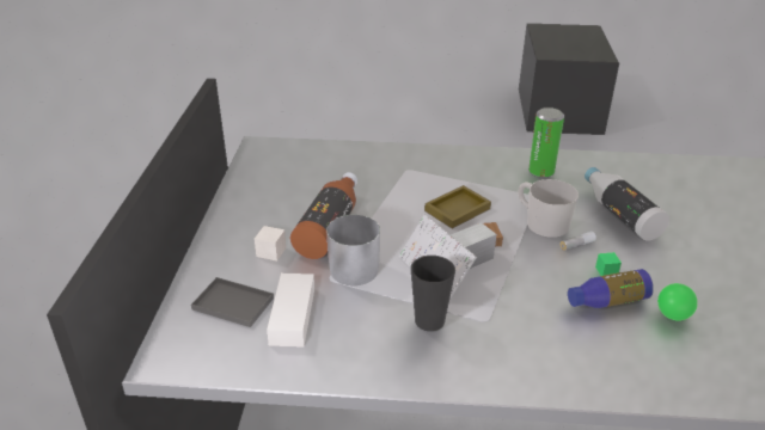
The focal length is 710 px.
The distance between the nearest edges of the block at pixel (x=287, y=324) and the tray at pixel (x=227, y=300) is 0.01 m.
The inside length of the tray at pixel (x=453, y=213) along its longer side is 0.09 m.
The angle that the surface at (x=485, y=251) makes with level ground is 90 degrees.
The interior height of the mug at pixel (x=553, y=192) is 0.07 m.
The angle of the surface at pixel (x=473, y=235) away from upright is 89 degrees.
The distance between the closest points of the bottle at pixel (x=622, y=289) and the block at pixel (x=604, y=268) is 0.03 m.
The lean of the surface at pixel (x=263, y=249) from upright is 0 degrees.
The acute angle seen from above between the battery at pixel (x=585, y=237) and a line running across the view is 27 degrees.
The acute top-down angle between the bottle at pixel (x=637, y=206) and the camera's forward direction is 22 degrees.
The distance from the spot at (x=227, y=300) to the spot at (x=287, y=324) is 0.14 m.
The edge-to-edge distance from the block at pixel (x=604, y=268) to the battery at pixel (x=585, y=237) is 0.05 m.
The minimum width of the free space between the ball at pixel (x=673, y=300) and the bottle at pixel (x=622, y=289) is 0.01 m.
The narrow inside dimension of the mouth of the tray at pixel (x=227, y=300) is 0.07 m.
